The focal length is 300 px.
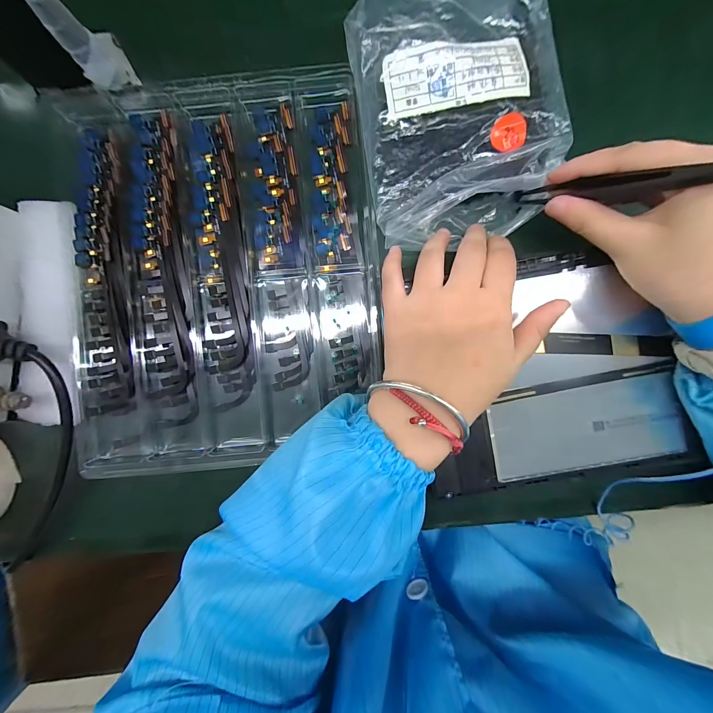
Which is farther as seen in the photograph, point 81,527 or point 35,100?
point 81,527

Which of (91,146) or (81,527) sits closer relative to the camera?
(91,146)

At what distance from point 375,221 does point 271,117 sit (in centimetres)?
10.5

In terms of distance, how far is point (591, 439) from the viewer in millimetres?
200

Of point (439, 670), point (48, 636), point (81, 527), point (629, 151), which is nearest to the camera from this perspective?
point (629, 151)

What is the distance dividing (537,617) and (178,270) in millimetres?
372

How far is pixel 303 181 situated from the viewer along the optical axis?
21.7 cm

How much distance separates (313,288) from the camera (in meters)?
0.215

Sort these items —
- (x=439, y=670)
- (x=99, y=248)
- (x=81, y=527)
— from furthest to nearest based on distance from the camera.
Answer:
(x=81, y=527) → (x=99, y=248) → (x=439, y=670)

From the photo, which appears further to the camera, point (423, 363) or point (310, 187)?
point (310, 187)

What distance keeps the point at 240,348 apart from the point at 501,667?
0.860 feet

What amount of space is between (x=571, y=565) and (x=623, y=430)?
7.16 inches

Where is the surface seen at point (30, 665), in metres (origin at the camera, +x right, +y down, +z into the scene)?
(-0.433, 0.412, 0.398)

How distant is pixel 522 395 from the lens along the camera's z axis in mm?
197

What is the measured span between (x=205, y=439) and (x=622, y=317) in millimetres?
305

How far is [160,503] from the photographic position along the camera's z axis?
0.333 m

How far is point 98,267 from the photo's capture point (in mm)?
207

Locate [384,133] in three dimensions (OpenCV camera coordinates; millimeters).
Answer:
(19, -152, 204)

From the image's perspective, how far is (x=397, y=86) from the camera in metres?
0.197

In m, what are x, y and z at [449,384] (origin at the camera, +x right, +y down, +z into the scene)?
(0.049, 0.015, 0.158)

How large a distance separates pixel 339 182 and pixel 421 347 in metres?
0.141

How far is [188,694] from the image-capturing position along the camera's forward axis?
157mm

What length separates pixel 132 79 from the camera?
21.3cm
